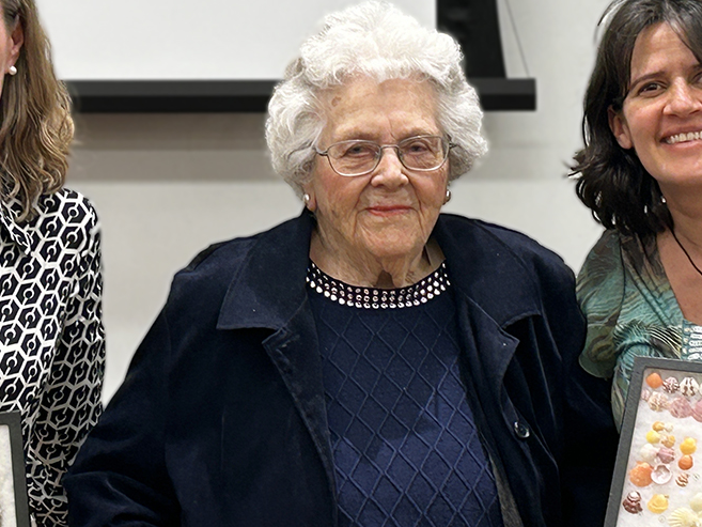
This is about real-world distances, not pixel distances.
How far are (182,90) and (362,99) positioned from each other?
4.32 ft

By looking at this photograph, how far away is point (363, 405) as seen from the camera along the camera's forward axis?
6.22 ft

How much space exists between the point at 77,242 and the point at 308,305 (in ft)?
1.32

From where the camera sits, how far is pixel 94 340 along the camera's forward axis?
2.07 metres

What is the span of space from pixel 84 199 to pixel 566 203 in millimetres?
1695

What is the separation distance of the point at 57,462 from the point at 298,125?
0.70 metres

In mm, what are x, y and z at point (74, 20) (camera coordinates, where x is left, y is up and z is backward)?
(699, 613, -3187)

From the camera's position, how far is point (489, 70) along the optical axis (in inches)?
128

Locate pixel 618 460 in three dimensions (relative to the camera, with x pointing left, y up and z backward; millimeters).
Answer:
(-386, -284, -1782)

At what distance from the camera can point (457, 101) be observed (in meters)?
2.01

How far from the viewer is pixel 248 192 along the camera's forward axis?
11.0ft

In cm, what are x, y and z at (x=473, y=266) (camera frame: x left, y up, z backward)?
(-20, -1, -203)

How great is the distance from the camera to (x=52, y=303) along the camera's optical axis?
197 cm

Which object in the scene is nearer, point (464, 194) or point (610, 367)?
point (610, 367)

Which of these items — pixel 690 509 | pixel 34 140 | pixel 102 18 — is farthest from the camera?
pixel 102 18

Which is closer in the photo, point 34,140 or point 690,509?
point 690,509

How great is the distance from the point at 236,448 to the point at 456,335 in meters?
0.39

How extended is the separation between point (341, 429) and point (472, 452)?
0.67 feet

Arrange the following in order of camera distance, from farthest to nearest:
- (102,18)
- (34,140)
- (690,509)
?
(102,18) > (34,140) > (690,509)

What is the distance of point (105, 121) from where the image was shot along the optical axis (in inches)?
129

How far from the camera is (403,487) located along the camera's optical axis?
1.84 metres

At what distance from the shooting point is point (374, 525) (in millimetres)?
1826

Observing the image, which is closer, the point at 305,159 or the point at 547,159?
the point at 305,159
